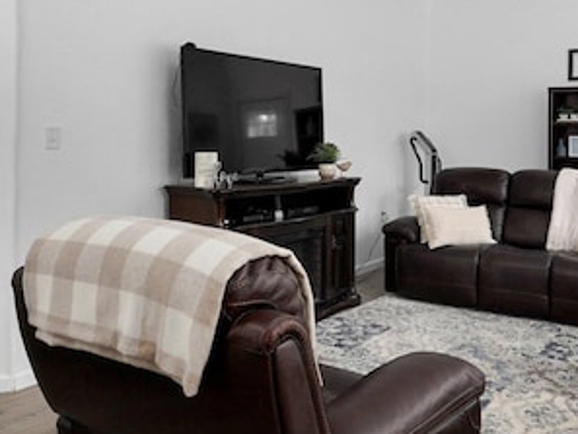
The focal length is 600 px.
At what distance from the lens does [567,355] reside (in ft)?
10.9

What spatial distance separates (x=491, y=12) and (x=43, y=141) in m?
4.57

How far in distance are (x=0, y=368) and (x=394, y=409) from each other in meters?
2.40

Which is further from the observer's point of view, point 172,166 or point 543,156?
point 543,156

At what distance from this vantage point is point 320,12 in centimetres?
482

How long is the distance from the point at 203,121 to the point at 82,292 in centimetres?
228

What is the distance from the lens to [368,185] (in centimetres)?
555

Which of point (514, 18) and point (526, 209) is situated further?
point (514, 18)

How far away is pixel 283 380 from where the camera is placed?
3.91 ft

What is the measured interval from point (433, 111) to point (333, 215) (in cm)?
264

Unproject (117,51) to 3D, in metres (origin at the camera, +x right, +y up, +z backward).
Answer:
(-0.94, 0.94, -3.44)

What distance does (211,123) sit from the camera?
367cm

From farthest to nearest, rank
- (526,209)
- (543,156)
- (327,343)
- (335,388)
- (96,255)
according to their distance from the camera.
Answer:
(543,156) → (526,209) → (327,343) → (335,388) → (96,255)

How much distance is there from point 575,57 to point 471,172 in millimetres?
1759

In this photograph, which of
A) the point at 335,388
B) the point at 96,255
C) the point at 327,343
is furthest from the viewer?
the point at 327,343

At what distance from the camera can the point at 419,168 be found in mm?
6262

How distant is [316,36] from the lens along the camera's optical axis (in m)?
4.80

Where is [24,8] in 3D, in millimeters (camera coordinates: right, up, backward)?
(-1273, 1031, -3054)

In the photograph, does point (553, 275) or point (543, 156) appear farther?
point (543, 156)

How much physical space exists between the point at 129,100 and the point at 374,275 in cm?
288

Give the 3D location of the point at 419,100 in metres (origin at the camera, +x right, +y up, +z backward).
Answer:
(1.43, 1.27, -6.28)

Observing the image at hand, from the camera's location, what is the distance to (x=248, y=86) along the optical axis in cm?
390

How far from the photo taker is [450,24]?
6.11m
